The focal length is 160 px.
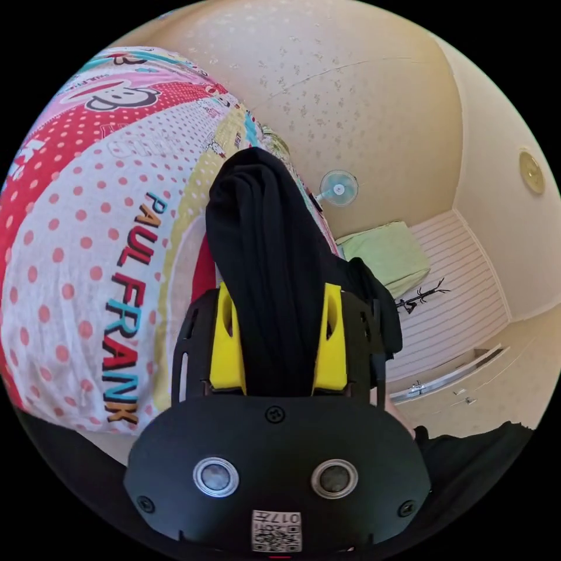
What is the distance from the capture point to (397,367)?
5.956 feet

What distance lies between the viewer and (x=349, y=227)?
209.9cm

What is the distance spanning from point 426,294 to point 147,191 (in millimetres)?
2562

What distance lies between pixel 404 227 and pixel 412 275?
2.449ft

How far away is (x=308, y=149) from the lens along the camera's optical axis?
3.892 feet

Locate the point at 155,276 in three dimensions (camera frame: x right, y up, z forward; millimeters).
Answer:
(-86, 8, 91)

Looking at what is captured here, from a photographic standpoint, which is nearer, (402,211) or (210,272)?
(210,272)

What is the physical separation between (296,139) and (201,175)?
148.6 centimetres

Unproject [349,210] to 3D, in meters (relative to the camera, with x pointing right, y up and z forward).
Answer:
(0.825, 0.971, 1.840)

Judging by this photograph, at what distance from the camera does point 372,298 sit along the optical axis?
1.472 feet

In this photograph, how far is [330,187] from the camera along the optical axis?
1339mm

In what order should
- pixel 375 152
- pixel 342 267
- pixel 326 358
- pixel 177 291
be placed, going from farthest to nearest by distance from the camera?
1. pixel 375 152
2. pixel 342 267
3. pixel 177 291
4. pixel 326 358

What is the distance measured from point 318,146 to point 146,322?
174.3 cm

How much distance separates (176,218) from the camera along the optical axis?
120 mm

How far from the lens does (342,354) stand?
2.86 inches

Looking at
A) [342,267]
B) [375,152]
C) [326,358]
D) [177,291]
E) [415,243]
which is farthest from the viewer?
[415,243]

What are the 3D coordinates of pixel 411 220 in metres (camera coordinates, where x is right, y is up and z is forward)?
(1.993, 1.046, 1.988)

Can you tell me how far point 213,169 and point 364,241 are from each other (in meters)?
2.34

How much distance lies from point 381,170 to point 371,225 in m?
0.86

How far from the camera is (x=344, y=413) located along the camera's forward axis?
45 millimetres

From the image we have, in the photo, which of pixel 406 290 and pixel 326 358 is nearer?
pixel 326 358

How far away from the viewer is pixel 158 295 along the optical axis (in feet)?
0.29

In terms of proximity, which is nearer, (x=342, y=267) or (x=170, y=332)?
(x=170, y=332)
